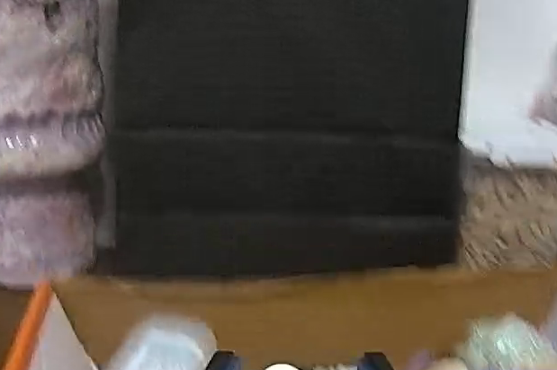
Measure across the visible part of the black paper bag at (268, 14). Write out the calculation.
Real size ≈ 24.7 cm
Endpoints: (118, 6), (467, 25)
Apparent size = √((467 - 118)² + (25 - 6)²) = 350 px
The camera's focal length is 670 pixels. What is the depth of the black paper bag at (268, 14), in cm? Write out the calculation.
Distance = focal length · real size / apparent size = 670 · 24.7 / 350 = 47.3 cm
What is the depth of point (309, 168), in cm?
49.3
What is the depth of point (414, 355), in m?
0.412
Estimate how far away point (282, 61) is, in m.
0.469
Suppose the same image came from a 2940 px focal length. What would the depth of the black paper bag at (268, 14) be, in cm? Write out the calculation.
Distance = focal length · real size / apparent size = 2940 · 24.7 / 350 = 207.5 cm
